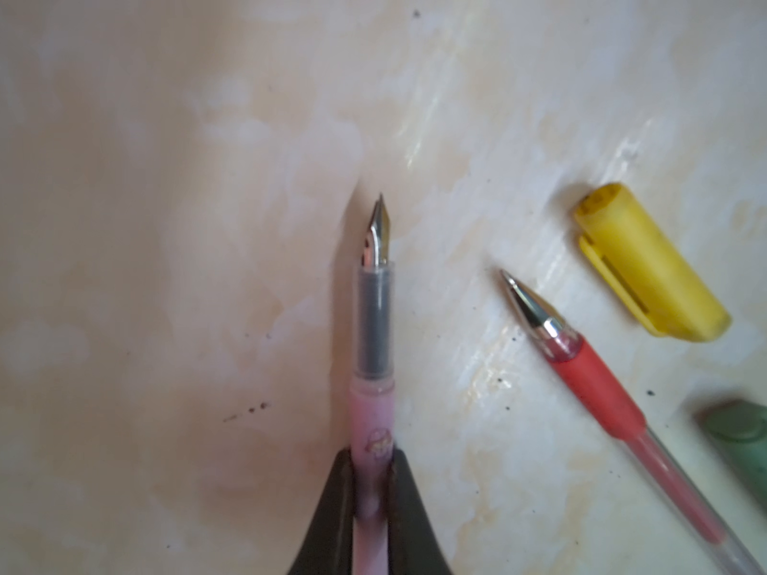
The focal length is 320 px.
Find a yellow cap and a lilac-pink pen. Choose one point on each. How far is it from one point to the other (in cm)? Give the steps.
Yellow cap: at (626, 246), depth ~ 7.1 cm
Lilac-pink pen: at (374, 276), depth ~ 7.7 cm
Gap in the image plane ~ 5.6 cm
Depth gap = 7.7 - 7.1 = 0.6 cm
Straight-line distance = sqrt(gap in the image plane**2 + depth gap**2) = sqrt(5.6**2 + 0.6**2) = 5.6 cm
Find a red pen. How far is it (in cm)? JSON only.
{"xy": [575, 362], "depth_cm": 8.0}
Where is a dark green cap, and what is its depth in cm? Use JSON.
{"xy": [748, 426], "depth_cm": 8.3}
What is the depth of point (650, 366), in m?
0.089
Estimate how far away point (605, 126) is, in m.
0.073
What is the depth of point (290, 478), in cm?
9.8
